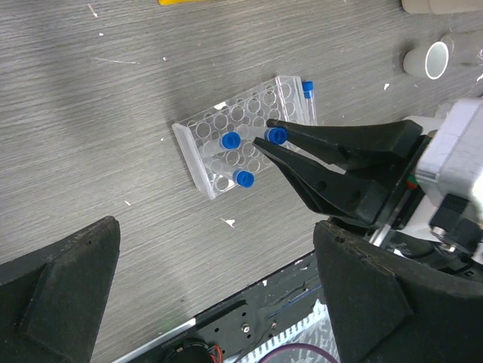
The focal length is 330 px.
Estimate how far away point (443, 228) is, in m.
0.128
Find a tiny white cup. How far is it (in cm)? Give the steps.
Pixel: (426, 58)
Edges: (403, 60), (447, 60)
Size in pixels = 447 - 403 = 44 px
Physical size ≈ 5.4 cm
Distance = focal length · physical size / size in pixels = 330 · 5.4 / 44 = 40.5 cm
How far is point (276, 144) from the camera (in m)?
0.255
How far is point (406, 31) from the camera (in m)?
0.424
